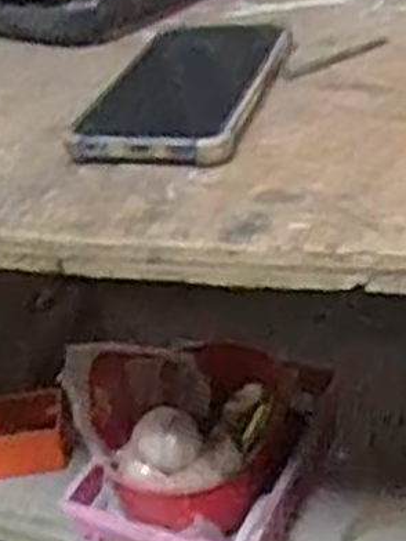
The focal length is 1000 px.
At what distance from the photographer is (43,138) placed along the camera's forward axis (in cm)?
49.2

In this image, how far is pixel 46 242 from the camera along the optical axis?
409 mm

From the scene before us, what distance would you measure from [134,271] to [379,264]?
0.317 ft

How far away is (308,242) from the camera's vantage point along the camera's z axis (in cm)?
38.1

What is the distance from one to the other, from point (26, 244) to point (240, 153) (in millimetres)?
110

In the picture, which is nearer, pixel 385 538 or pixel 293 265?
pixel 293 265

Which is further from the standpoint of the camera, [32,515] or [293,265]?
[32,515]

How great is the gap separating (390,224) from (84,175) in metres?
0.144

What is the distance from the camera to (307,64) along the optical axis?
0.553 m

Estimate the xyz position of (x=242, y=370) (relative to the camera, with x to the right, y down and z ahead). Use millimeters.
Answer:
(34, 88, 892)

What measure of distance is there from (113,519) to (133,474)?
36mm

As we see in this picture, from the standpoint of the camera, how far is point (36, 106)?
531 millimetres

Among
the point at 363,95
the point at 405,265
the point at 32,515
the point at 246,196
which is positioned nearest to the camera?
the point at 405,265

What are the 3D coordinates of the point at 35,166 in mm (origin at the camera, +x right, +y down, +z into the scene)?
(-79, -49, 468)

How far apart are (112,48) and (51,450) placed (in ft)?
1.340

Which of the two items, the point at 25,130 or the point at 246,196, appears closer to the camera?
the point at 246,196

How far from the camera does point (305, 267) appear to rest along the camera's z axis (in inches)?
14.91

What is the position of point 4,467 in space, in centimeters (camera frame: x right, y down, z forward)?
(-17.5, 17.4, 87.8)

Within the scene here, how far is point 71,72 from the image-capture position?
57.5cm

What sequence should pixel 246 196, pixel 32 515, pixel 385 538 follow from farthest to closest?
pixel 32 515 → pixel 385 538 → pixel 246 196

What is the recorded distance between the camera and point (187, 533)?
0.745m

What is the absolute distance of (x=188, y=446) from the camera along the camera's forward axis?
2.449 ft
